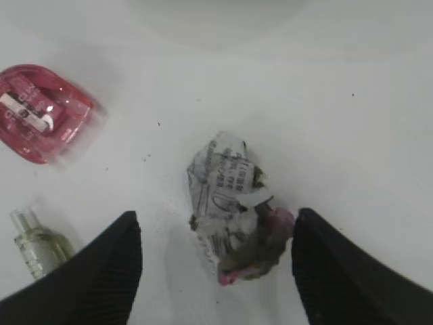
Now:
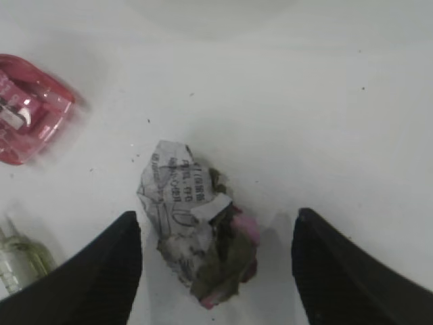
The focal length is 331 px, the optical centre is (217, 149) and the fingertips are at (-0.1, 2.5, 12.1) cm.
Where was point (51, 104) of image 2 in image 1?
[72, 109]
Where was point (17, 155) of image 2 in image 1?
[41, 155]
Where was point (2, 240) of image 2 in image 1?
[28, 230]
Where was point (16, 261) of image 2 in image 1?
[40, 250]
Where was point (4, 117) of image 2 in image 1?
[30, 121]
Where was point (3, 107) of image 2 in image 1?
[30, 112]
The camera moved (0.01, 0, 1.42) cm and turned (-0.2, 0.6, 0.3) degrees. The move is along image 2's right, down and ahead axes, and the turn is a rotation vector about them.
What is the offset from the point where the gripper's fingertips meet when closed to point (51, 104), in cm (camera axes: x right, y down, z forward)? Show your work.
Same point in image 1: (72, 109)
Lens distortion: small
With the camera's turn undone = (72, 109) rotated by (0.2, -0.6, -0.3) degrees = (68, 108)
Parallax in x = 68 - 51 = 17 px
Pixels from centre = 68 - 217 = -149 px
Depth = (focal length * move right - pixels from centre * move ahead) / parallax = (331 * 0.01 - (-149) * 1.42) / 17 = (3.31 - (-211.58)) / 17 = 214.89 / 17 = 12.6 cm
Right of the camera = (x - centre x) * depth / focal length = (51 - 217) * 12.6 / 331 = -6.3 cm
Down from the camera = (y - centre y) * depth / focal length = (104 - 149) * 12.6 / 331 = -1.7 cm
From the fingertips = (right, down, depth) - fingertips = (-6.3, -1.7, 12.6) - (-0.1, 2.5, 12.1) = (-6.2, -4.2, 0.5) cm
If I closed now, would that point be between the fingertips? no
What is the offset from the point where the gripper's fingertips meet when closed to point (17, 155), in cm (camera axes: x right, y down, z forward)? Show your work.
Same point in image 1: (41, 155)
Lens distortion: small
With the camera's turn undone = (41, 155) rotated by (0.2, -0.6, -0.3) degrees = (37, 155)
Parallax in x = 37 - 17 = 20 px
Pixels from centre = 37 - 217 = -180 px
Depth = (focal length * move right - pixels from centre * move ahead) / parallax = (331 * 0.01 - (-180) * 1.42) / 20 = (3.31 - (-255.6)) / 20 = 258.91 / 20 = 12.9 cm
Right of the camera = (x - centre x) * depth / focal length = (17 - 217) * 12.9 / 331 = -7.8 cm
Down from the camera = (y - centre y) * depth / focal length = (155 - 149) * 12.9 / 331 = 0.2 cm
From the fingertips = (right, down, depth) - fingertips = (-7.8, 0.2, 12.9) - (-0.1, 2.5, 12.1) = (-7.7, -2.3, 0.8) cm
If I closed now, would that point be between the fingertips? no
